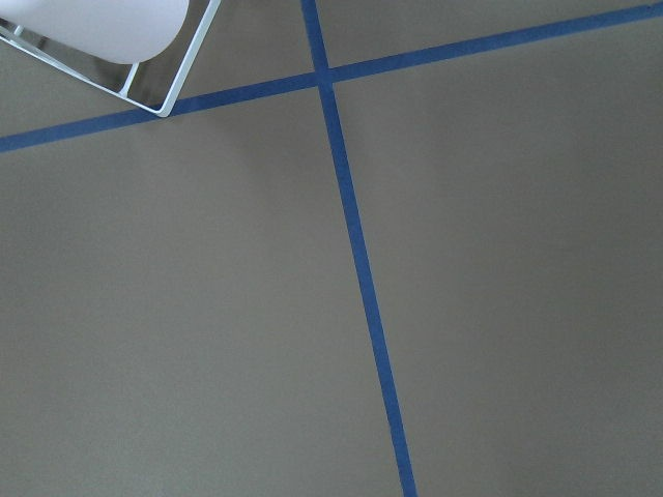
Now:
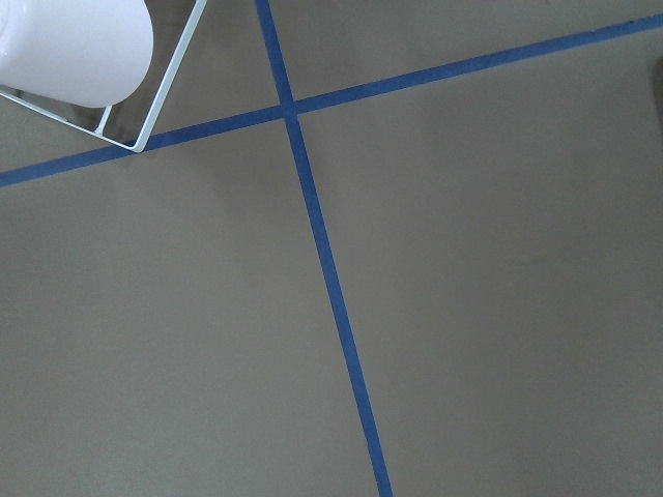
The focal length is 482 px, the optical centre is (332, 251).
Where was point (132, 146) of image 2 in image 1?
[157, 110]
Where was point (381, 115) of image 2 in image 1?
[421, 87]
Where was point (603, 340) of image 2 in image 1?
[640, 332]
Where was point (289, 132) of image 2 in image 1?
[323, 101]
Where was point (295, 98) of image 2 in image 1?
[330, 65]
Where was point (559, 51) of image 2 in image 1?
[612, 26]
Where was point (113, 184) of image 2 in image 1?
[136, 150]
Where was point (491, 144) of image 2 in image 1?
[535, 122]
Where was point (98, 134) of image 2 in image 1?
[123, 95]
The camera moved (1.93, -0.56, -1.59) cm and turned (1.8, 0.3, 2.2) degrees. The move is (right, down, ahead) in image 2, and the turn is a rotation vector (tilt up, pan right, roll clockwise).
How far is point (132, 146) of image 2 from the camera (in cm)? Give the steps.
Match in image 1: (157, 110)
Lens distortion: small
Corrected for the turn = (157, 110) rotated by (-1.8, -0.3, -2.2) degrees = (151, 133)
Parallax in x = 151 - 132 = 19 px
Pixels from centre = 151 - 332 = -181 px
Depth = (focal length * move right - pixels from centre * move ahead) / parallax = (482 * 1.93 - (-181) * (-1.59)) / 19 = (930.26 - 287.79) / 19 = 642.47 / 19 = 33.8 cm
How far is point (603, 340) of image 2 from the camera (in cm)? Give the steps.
Match in image 1: (640, 332)
Lens distortion: small
Corrected for the turn = (640, 332) rotated by (-1.8, -0.3, -2.2) degrees = (641, 335)
Parallax in x = 641 - 603 = 38 px
Pixels from centre = 641 - 332 = 309 px
Depth = (focal length * move right - pixels from centre * move ahead) / parallax = (482 * 1.93 - 309 * (-1.59)) / 38 = (930.26 - (-491.31)) / 38 = 1421.57 / 38 = 37.4 cm
